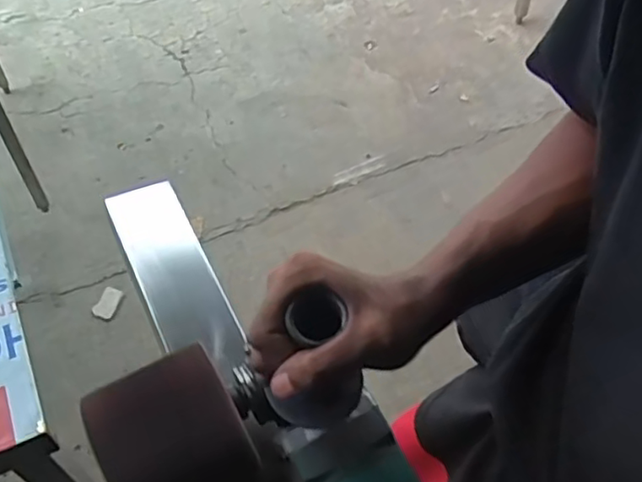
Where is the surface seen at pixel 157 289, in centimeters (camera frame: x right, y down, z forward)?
(-16.7, 4.9, 60.9)

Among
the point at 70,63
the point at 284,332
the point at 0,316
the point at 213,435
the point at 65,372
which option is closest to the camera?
the point at 284,332

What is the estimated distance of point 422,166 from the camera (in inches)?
80.07

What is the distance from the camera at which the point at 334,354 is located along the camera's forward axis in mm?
302

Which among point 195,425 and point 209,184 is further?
point 209,184

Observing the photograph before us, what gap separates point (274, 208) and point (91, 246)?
1.868 feet

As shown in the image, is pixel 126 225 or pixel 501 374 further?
pixel 126 225

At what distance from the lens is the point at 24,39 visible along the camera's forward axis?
7.820 feet

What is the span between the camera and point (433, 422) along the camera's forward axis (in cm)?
58.0

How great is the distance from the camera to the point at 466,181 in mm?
1985

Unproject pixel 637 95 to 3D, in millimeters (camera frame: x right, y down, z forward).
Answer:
(154, -71, 312)

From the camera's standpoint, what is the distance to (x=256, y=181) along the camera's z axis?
1984 millimetres

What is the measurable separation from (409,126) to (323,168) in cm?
36.6

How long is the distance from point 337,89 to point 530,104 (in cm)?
68.0

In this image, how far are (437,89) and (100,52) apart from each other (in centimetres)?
129.2

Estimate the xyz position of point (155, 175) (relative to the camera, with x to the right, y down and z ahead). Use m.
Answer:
(-0.559, -0.221, 2.036)

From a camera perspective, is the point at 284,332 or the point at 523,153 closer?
the point at 284,332

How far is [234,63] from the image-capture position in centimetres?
232.5

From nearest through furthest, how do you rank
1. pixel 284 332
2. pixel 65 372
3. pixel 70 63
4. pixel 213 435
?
pixel 284 332
pixel 213 435
pixel 65 372
pixel 70 63

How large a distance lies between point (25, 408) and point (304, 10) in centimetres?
228.7

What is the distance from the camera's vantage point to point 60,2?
8.369ft

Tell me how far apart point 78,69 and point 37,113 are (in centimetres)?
27.5

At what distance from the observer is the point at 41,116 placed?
209.2 cm
